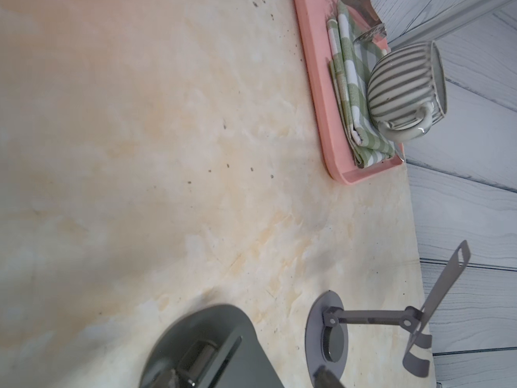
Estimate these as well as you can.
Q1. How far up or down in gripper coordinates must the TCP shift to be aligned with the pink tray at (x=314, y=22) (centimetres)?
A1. 14.6 centimetres up

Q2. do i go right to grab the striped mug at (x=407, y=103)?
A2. yes

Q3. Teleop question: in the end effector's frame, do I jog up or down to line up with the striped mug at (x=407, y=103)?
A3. up

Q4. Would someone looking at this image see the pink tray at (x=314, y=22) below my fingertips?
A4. no

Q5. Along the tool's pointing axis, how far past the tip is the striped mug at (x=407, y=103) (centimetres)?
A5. 27.0 centimetres

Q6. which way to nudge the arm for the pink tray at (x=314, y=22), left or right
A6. right

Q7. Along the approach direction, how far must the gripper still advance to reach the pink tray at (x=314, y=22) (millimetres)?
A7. 264 millimetres

